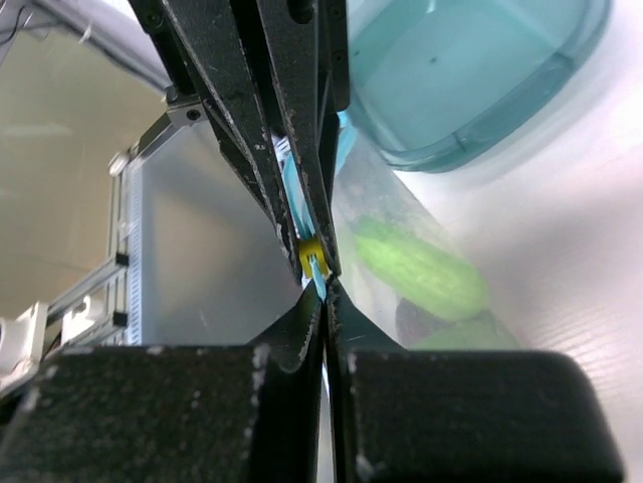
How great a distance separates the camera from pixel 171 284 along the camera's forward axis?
2.133ft

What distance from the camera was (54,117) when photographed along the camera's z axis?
127.6cm

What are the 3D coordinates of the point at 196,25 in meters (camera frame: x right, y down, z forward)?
(-0.038, -0.064, 0.114)

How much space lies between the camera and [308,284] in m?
0.136

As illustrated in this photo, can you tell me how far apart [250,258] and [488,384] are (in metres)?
0.546

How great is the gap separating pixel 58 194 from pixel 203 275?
1064mm

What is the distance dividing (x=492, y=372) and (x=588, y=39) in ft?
1.244

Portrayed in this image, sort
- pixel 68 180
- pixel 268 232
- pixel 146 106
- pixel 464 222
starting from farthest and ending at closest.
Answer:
1. pixel 68 180
2. pixel 146 106
3. pixel 268 232
4. pixel 464 222

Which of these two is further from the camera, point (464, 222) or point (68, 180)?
point (68, 180)

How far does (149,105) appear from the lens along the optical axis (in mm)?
1100

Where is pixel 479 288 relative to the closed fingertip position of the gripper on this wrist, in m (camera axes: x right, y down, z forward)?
(0.146, 0.025, 0.220)

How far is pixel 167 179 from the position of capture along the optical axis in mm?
775

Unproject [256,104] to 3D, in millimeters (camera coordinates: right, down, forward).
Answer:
(-22, -43, 122)

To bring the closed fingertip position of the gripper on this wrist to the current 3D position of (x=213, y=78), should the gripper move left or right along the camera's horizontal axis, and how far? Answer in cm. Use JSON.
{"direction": "left", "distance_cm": 3.3}

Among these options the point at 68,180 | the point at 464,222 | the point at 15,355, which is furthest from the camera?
the point at 68,180

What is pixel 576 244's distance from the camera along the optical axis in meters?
0.338

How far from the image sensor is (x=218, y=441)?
30mm

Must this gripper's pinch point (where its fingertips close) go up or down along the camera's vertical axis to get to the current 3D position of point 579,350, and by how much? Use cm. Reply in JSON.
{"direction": "down", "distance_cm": 6.9}

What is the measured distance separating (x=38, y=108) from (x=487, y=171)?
56.00 inches

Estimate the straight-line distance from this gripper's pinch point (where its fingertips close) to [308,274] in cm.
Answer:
1.7

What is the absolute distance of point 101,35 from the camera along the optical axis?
62.0 centimetres

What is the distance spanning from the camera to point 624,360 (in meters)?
0.295

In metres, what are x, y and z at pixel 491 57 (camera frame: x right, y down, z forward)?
(0.189, -0.212, 0.443)

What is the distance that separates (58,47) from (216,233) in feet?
3.315

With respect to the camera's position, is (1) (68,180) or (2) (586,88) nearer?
(2) (586,88)

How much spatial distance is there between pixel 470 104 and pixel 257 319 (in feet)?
1.210

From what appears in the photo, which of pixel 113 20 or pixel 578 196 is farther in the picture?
pixel 113 20
